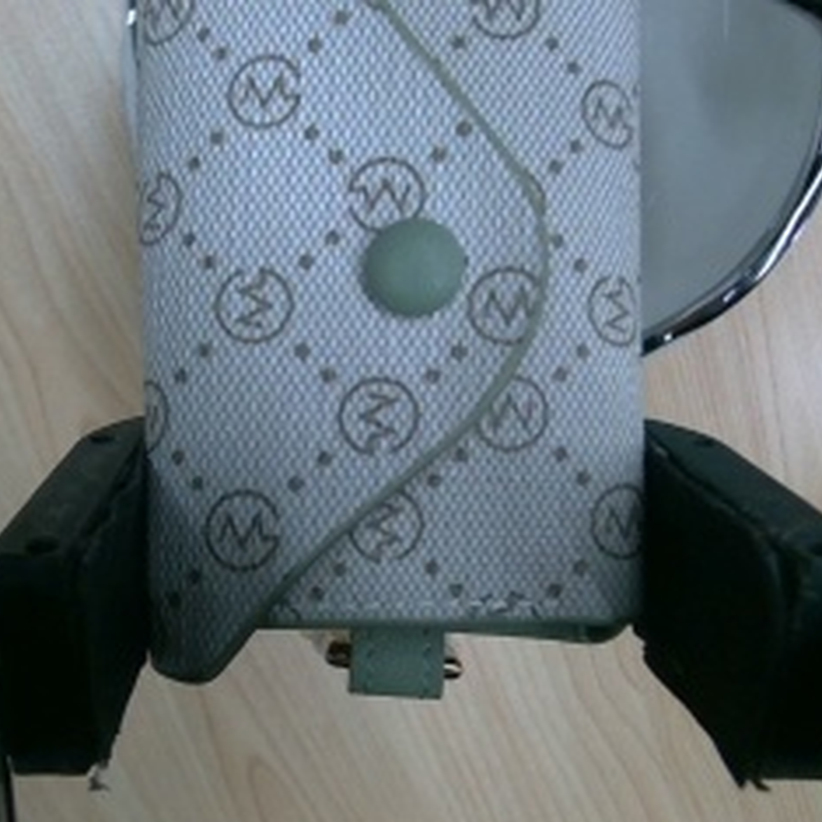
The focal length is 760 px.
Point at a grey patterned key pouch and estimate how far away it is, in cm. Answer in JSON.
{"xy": [390, 145], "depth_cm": 7.6}
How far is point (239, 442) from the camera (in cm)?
7.7
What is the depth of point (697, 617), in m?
0.075
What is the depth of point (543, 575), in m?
0.077
